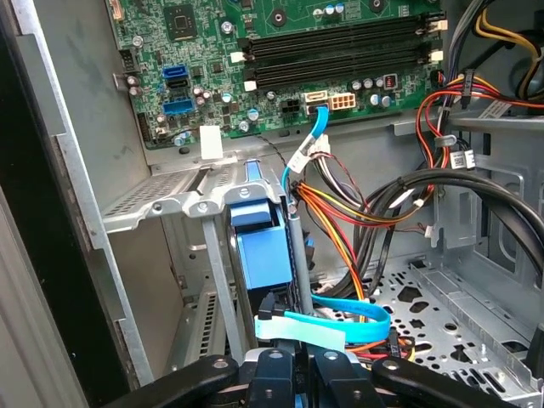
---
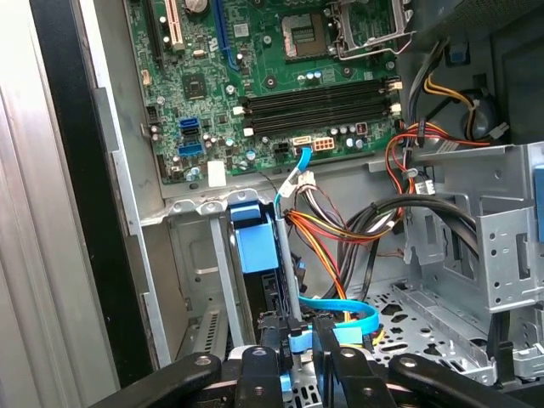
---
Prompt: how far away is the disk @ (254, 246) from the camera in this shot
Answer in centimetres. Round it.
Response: 19 centimeters

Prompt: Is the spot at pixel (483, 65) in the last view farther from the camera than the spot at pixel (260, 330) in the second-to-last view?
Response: Yes

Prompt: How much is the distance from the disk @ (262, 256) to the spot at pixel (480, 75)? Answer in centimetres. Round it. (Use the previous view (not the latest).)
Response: 27 centimeters

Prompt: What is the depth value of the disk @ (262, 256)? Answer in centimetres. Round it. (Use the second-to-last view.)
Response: 15 centimeters

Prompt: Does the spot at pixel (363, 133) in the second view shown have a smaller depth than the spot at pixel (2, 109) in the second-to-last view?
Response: No

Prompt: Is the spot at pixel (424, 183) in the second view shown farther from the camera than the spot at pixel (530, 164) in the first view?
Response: Yes

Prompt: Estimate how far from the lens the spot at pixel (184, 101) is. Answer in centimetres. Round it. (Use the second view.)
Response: 32 centimeters

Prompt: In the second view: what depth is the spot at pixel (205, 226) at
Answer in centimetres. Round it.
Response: 35 centimeters

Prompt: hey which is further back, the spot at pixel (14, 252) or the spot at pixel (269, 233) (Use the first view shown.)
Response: The spot at pixel (14, 252)

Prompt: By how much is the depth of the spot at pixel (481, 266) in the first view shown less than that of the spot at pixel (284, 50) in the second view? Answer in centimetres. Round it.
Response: 6 centimeters

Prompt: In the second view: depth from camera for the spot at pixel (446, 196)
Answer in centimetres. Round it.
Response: 29 centimeters

